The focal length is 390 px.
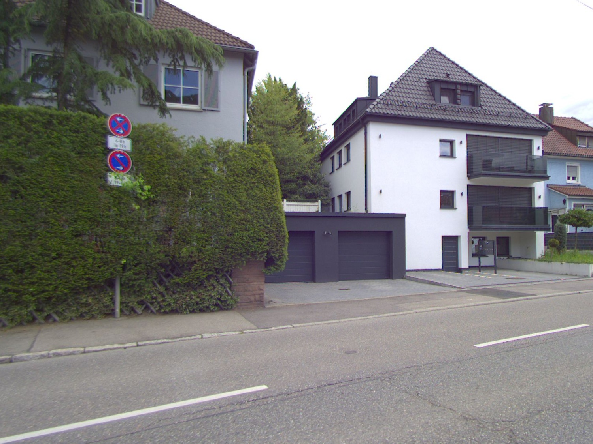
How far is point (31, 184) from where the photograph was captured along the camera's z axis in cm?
691

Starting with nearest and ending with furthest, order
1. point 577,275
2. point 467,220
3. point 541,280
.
point 541,280, point 577,275, point 467,220

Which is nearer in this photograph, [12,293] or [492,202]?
[12,293]

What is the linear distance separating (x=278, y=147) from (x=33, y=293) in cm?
1680

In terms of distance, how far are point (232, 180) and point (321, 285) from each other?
6.72 m

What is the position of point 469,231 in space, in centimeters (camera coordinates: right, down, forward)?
(982, 50, 2128)

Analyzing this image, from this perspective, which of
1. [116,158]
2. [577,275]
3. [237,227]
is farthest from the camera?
[577,275]

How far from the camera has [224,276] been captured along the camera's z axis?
8537 millimetres

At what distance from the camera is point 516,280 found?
13.0 meters

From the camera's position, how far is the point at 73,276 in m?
7.19

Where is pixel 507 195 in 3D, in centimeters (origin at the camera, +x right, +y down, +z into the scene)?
(1171, -142, 2072)

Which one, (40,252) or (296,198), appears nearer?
(40,252)

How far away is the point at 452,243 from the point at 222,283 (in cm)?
1522

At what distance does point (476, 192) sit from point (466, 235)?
7.98 ft

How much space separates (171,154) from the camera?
7948 millimetres

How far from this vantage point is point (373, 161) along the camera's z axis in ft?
62.2

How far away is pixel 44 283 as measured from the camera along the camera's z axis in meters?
7.02

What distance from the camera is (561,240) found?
2119 centimetres

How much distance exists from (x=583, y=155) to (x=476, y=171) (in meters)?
14.9

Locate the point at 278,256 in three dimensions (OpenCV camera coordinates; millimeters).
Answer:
(-398, 757, 8918)

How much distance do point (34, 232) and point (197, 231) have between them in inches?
103

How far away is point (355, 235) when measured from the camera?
16.4m
